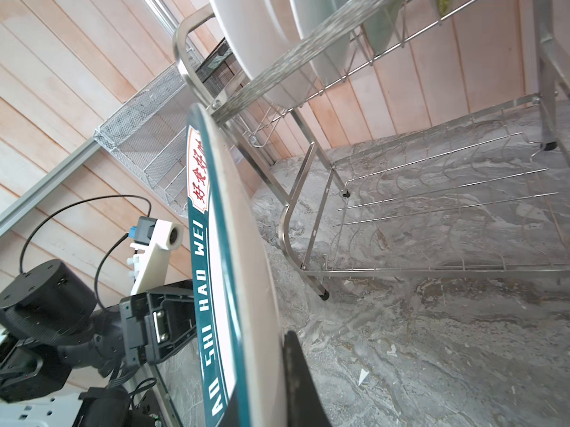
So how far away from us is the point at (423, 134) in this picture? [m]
From the viewpoint of this photo, the point at (423, 134) is 0.421 m away.

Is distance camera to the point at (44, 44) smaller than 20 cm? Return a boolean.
False

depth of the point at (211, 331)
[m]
Seen from the camera, the point at (211, 331) lies at a depth of 0.162 m.

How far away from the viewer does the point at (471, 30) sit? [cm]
In this image, the depth of the point at (471, 30) is roughly 41.8 cm.

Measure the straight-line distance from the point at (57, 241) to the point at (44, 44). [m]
A string stretched from the point at (57, 241) to the point at (44, 44) would measure 0.456 m.

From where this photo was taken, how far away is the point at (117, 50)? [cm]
The point at (117, 50) sits 63.7 cm from the camera.

